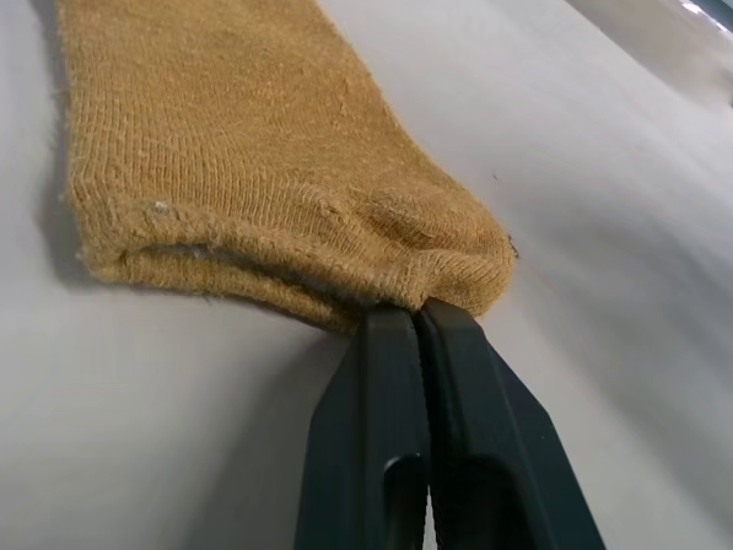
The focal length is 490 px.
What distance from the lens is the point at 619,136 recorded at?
21.3 centimetres

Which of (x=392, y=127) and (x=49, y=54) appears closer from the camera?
(x=49, y=54)

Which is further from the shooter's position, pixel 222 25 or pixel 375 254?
pixel 222 25

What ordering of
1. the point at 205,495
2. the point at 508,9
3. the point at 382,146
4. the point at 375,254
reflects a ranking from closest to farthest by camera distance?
the point at 205,495, the point at 375,254, the point at 382,146, the point at 508,9

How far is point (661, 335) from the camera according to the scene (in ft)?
0.438

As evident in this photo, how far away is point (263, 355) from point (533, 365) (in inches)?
2.33

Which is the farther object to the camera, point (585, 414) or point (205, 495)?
point (585, 414)

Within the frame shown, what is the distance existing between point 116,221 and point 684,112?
307 mm

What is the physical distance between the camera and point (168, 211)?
0.085 m

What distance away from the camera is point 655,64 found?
1.010 ft

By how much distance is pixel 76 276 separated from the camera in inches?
3.17

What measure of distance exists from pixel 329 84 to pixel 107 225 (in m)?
0.084

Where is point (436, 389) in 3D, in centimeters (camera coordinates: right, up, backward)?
(1.0, -1.7, -6.9)

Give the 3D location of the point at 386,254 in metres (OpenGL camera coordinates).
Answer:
(0.004, 0.004, -0.100)

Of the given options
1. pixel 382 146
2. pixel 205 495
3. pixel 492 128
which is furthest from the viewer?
pixel 492 128

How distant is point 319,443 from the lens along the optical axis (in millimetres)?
61

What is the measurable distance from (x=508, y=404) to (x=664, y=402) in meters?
0.075

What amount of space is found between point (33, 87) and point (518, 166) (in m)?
0.135

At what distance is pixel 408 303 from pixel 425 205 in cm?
2.9

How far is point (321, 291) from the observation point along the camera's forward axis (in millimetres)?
94

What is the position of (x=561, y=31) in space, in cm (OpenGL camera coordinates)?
(11.0, 13.8, -27.2)

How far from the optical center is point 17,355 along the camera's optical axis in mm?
72

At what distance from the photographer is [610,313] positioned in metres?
0.131
